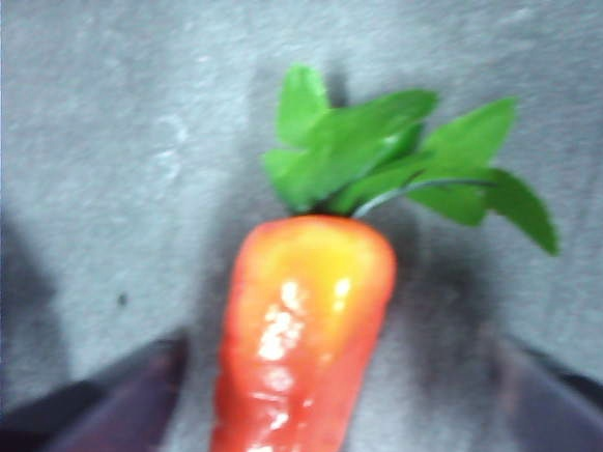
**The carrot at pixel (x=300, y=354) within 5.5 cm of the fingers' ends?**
Yes

